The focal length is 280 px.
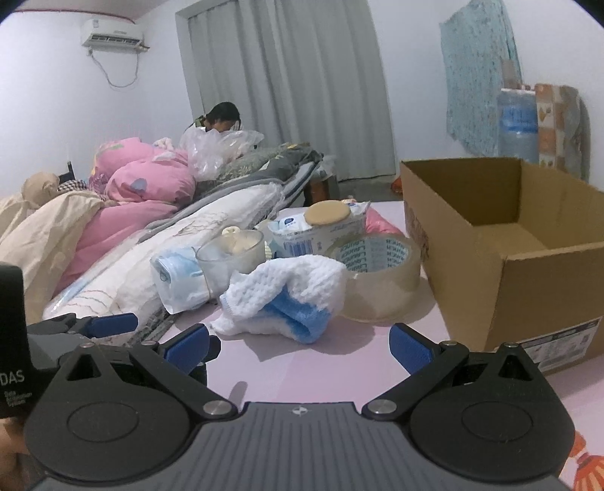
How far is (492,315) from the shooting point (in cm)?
12.7

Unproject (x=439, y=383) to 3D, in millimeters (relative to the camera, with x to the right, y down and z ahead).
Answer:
(36, 33, 63)

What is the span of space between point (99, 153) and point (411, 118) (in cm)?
249.4

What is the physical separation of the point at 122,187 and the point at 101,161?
386mm

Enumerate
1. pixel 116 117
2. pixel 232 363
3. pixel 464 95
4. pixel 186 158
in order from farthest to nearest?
pixel 116 117 → pixel 464 95 → pixel 186 158 → pixel 232 363

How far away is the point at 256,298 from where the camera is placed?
23.4 centimetres

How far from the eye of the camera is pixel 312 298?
22.1 centimetres

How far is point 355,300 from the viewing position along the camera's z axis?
249mm

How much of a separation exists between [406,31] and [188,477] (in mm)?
2934

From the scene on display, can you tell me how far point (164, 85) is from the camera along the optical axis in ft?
8.132

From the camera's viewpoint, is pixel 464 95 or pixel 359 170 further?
pixel 359 170

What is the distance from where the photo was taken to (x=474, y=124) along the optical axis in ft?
5.221

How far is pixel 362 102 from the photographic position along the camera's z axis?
243.7 centimetres

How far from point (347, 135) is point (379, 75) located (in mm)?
723

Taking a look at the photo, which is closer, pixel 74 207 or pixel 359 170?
pixel 74 207

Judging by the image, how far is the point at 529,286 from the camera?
0.370ft

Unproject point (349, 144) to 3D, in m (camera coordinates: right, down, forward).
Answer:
(0.477, -1.172, 2.687)

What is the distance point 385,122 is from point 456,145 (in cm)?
75.0

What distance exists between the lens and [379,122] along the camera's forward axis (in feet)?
8.172

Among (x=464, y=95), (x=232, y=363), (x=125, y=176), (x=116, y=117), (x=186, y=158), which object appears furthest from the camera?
(x=116, y=117)

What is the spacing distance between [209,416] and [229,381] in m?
0.193

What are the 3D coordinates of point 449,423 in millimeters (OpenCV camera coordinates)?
(31, 34, 46)
